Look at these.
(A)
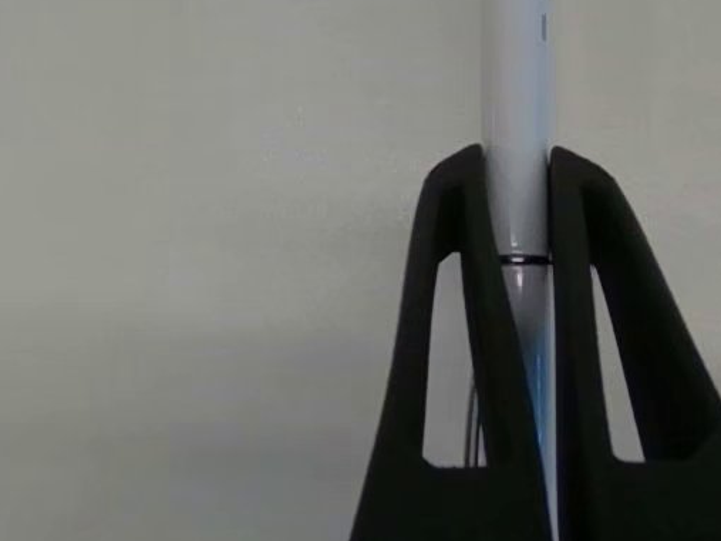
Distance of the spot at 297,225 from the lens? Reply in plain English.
Seen from the camera, the spot at 297,225 lies at a depth of 14.9 cm.
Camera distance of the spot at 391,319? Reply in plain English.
The z-distance from the camera to the spot at 391,319 is 14.5 cm.
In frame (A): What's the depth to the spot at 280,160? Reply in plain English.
The distance between the lens and the spot at 280,160 is 15.1 cm.
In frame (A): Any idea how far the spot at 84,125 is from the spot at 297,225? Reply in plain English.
The spot at 297,225 lies at a distance from the spot at 84,125 of about 4.1 cm.
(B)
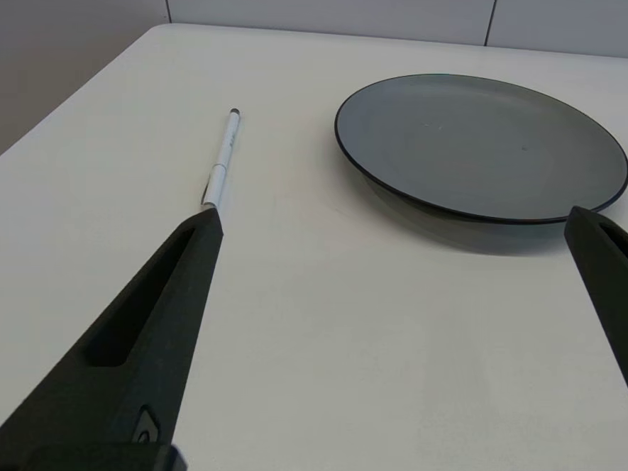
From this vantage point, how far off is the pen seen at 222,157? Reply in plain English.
The pen seen at 222,157 lies at roughly 35.5 cm from the camera.
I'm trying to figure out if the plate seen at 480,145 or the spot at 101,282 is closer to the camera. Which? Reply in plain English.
In the depth comparison of the plate seen at 480,145 and the spot at 101,282, the closer one is the spot at 101,282.
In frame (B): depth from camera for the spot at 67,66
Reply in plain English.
The picture puts the spot at 67,66 at a depth of 67.0 cm.
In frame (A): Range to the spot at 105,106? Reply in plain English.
The camera sees the spot at 105,106 at a depth of 15.7 cm.
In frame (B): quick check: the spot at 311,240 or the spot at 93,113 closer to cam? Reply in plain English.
The nearer to the camera, of the spot at 311,240 and the spot at 93,113, is the spot at 311,240.
